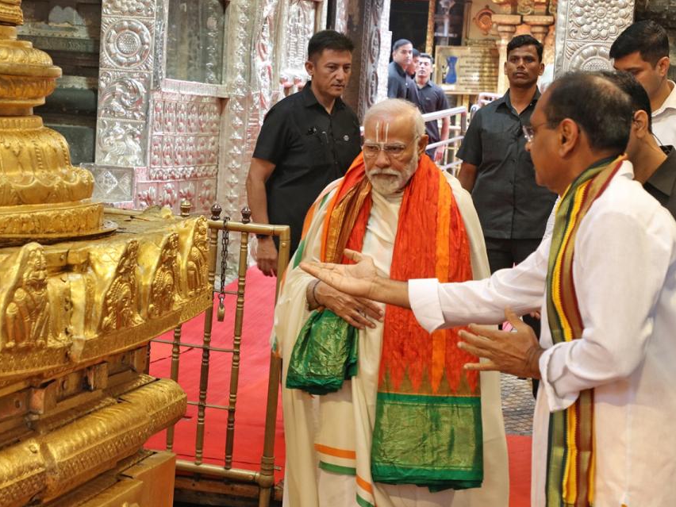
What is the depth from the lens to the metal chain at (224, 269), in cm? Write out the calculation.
Opposite edges: (226, 216), (219, 321)
Real size across the line of sight ≈ 35.5 cm
Size in pixels = √((226 - 219)² + (321 - 216)²) = 105 px
Focal length ≈ 1200 px
Distance from the camera = focal length × real size / size in pixels = 1200 × 35.5 / 105 = 405.7 cm
